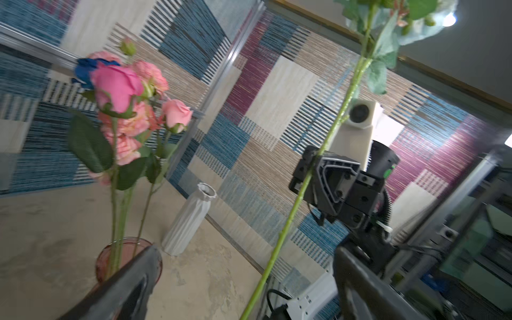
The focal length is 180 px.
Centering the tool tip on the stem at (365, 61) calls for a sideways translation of 13.3 cm to the right.
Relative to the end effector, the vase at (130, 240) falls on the left.
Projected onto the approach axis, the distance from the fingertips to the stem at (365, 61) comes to 15.3 cm.
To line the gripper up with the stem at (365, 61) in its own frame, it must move 8.5 cm up.
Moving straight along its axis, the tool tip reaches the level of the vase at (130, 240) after 16.6 cm.
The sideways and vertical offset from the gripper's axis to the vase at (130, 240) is 20.6 cm to the left and 18.8 cm down.
